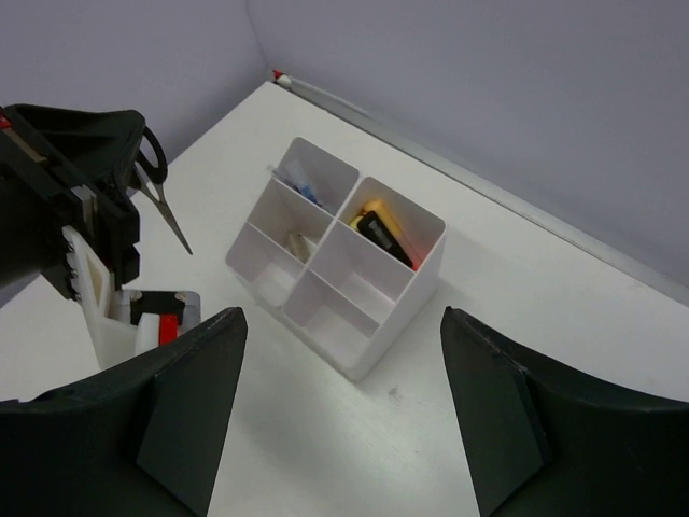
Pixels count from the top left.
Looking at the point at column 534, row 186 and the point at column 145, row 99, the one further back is the point at column 145, row 99.
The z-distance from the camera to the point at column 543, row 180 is 19 inches.
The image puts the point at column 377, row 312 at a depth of 19 inches.
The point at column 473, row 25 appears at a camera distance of 15 inches.
